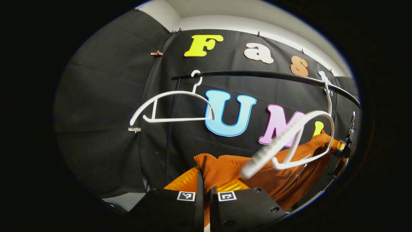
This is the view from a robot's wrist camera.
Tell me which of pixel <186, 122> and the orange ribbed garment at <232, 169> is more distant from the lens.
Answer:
pixel <186, 122>
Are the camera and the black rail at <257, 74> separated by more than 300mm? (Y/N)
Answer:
N
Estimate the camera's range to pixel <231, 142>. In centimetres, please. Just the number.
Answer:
57.6
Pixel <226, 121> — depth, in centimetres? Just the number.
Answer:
58.4
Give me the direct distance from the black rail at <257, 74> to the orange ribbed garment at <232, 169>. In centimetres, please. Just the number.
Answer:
21.0
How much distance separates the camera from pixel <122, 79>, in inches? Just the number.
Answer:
18.6
